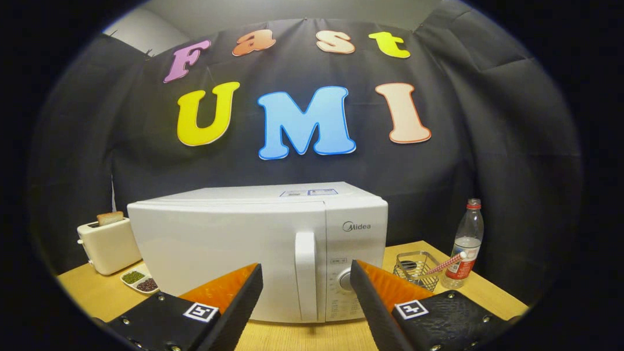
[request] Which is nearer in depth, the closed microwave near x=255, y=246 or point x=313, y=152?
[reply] The closed microwave near x=255, y=246.
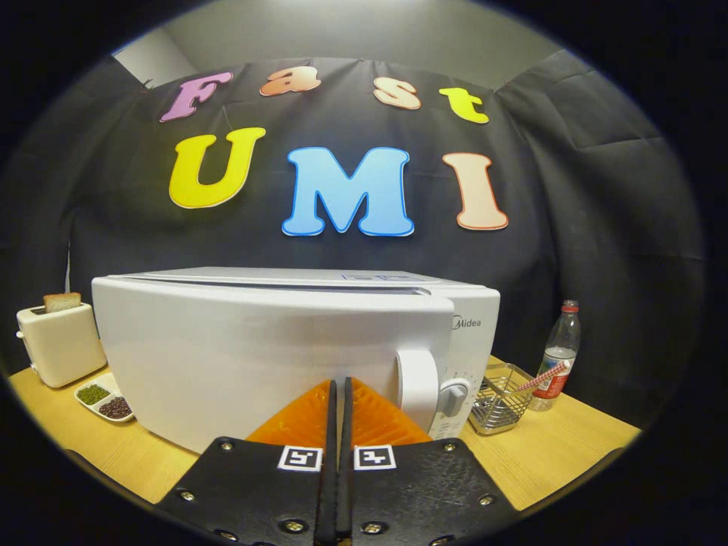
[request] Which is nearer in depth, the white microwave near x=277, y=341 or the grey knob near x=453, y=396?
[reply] The white microwave.
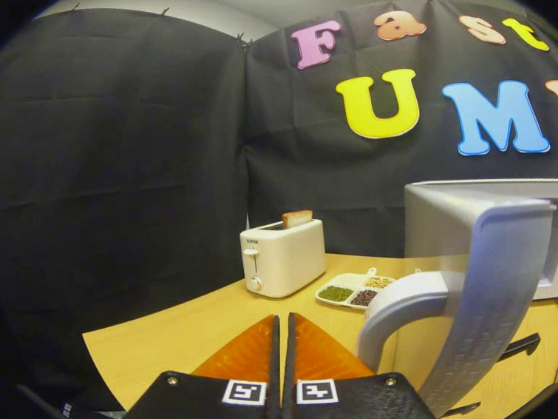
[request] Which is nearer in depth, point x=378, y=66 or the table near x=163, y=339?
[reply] The table near x=163, y=339.
